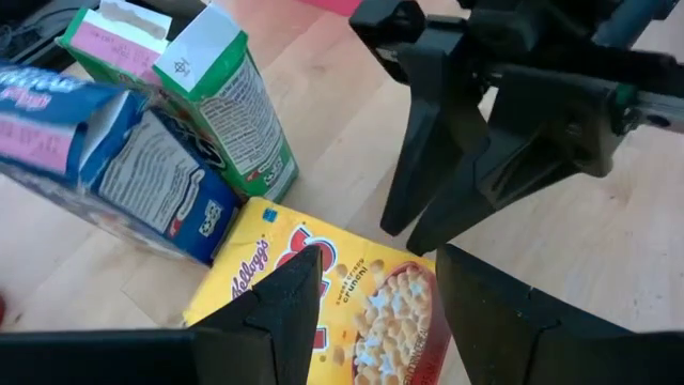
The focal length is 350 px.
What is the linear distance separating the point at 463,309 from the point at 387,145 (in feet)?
0.57

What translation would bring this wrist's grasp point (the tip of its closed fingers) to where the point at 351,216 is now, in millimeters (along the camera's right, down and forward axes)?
(-6, -6, 115)

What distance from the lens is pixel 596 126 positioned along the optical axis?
4.14 inches

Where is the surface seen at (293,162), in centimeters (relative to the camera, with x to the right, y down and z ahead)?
(-3.4, -2.2, 22.9)

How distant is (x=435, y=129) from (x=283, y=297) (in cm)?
9.8

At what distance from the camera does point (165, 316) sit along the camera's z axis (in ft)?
0.67

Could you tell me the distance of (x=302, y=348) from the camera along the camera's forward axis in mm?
81

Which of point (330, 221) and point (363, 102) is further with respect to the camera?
point (363, 102)

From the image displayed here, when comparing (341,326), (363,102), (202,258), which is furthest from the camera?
(363,102)

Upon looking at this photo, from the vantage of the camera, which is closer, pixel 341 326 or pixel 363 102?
pixel 341 326

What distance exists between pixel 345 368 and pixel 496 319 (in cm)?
9.7

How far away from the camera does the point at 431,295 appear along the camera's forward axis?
0.16m

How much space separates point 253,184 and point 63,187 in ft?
0.28

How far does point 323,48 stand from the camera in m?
0.30

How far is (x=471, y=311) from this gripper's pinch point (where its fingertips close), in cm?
3.5

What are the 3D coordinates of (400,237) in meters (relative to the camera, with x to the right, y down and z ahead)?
(0.034, 0.026, 0.214)

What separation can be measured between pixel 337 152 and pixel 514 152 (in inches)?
5.73

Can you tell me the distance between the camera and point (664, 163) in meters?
0.23

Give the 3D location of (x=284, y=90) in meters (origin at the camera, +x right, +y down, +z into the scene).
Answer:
(-0.048, -0.085, 0.279)

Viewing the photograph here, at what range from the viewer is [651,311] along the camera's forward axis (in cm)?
18.6

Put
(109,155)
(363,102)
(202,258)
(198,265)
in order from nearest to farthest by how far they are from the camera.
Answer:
(109,155) < (202,258) < (198,265) < (363,102)

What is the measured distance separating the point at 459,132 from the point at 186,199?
0.13 metres

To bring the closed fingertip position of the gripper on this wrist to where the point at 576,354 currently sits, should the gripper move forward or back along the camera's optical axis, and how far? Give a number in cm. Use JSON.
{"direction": "back", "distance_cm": 6.0}

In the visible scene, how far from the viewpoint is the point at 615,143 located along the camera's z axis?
0.12 m

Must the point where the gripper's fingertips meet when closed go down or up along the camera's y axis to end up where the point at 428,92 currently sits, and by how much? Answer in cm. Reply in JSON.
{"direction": "up", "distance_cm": 6.2}

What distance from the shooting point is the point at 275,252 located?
0.584 ft

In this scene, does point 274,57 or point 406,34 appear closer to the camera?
point 406,34
